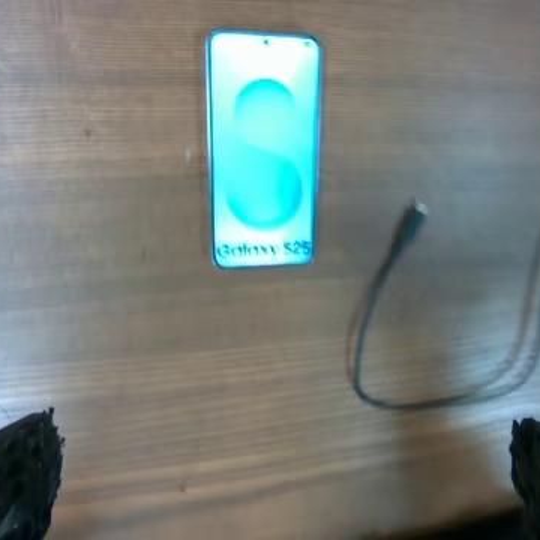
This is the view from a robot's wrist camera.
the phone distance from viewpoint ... 29.5cm
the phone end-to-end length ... 14.4cm
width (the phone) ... 7.1cm
